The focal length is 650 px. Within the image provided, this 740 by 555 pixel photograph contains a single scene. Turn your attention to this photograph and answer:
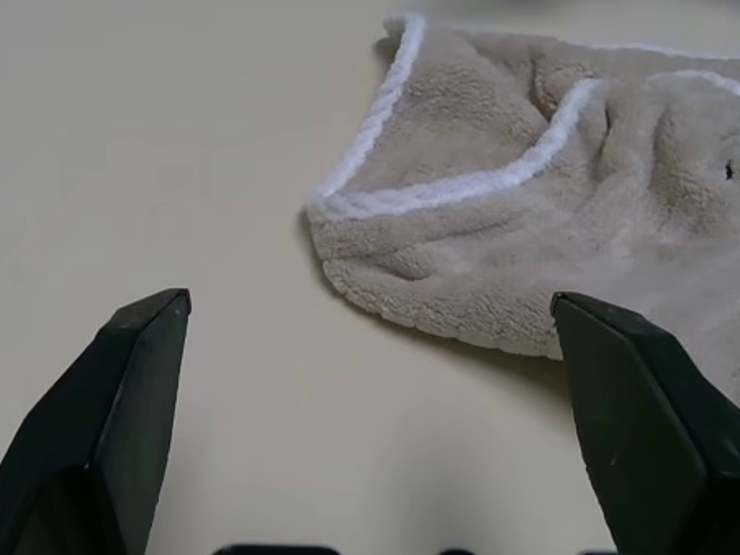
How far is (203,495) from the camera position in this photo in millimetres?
179

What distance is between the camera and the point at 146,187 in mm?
279

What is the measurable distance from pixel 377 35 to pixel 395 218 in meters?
0.20

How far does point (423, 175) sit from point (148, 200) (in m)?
0.12

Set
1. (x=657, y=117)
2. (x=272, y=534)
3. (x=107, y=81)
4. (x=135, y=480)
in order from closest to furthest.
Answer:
(x=135, y=480), (x=272, y=534), (x=657, y=117), (x=107, y=81)

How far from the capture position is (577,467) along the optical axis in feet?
0.64

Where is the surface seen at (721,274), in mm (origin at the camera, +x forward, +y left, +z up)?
(211, -108, 1)

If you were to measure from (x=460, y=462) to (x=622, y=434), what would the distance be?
0.336 feet

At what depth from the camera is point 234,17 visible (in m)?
0.40

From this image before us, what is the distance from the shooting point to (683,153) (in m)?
0.24

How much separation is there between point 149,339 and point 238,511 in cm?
9.6

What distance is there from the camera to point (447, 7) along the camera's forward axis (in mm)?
411

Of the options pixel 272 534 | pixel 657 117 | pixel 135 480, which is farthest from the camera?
pixel 657 117

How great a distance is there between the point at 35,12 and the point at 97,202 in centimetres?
22.8

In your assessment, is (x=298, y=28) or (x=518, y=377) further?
(x=298, y=28)

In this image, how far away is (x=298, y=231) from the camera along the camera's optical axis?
25.3 cm

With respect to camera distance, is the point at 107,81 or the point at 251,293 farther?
the point at 107,81

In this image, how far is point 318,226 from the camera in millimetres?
235

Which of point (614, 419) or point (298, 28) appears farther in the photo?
point (298, 28)

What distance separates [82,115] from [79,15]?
13.2 cm

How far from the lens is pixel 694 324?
19.8 cm

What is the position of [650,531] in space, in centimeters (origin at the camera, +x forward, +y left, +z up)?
(8.8, -3.6, -3.2)

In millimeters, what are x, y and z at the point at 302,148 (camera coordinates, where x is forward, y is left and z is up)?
(297, 32, 60)
